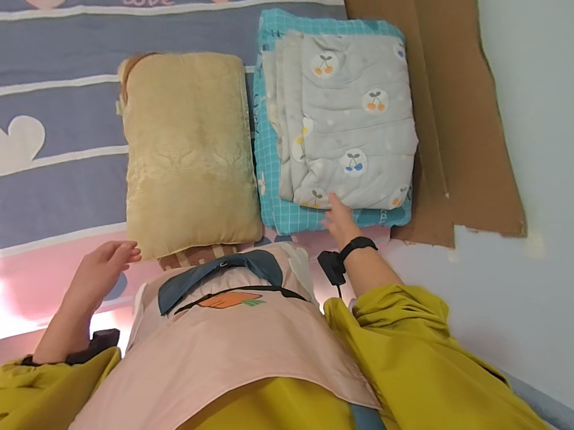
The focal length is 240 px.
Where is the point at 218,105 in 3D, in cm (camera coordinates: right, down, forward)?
(-21.7, -34.8, 76.7)

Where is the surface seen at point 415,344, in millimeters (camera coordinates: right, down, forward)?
(105, 106, 198)

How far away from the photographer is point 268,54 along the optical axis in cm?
67.1

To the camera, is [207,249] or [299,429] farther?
[207,249]

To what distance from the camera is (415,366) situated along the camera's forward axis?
0.18 m

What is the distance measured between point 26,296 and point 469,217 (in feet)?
4.65

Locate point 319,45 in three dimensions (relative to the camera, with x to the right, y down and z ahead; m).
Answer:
(0.085, -0.445, 0.636)

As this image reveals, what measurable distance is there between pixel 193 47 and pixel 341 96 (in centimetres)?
67.8

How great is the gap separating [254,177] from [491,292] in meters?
0.79

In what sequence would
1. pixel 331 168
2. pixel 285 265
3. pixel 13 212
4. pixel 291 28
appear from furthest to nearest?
pixel 13 212 → pixel 291 28 → pixel 331 168 → pixel 285 265

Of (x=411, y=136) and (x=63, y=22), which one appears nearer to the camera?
(x=411, y=136)

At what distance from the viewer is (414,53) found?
73.5cm

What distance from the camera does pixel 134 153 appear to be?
657 mm

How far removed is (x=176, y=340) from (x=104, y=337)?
22.1cm

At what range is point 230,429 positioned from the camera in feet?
0.49

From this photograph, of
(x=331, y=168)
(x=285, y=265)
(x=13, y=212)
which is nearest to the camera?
(x=285, y=265)

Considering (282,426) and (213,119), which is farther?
(213,119)

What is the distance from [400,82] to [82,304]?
80.3 cm

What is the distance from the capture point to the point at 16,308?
0.79 m

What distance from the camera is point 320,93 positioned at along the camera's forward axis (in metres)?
0.62

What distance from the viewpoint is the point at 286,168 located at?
24.56 inches

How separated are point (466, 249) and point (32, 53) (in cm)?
155.4

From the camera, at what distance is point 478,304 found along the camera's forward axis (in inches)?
28.89
